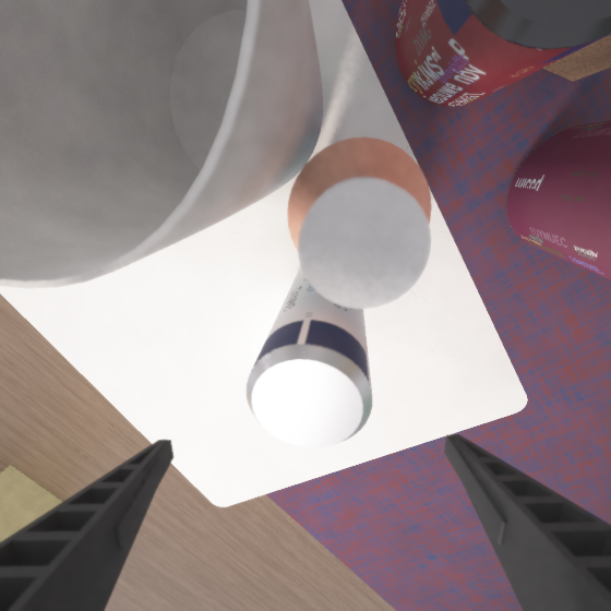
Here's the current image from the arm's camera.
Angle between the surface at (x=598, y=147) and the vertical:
0°
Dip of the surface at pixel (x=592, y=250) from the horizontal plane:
90°
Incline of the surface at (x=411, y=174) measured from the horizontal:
67°
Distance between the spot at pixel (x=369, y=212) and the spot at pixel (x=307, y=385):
7.6 centimeters
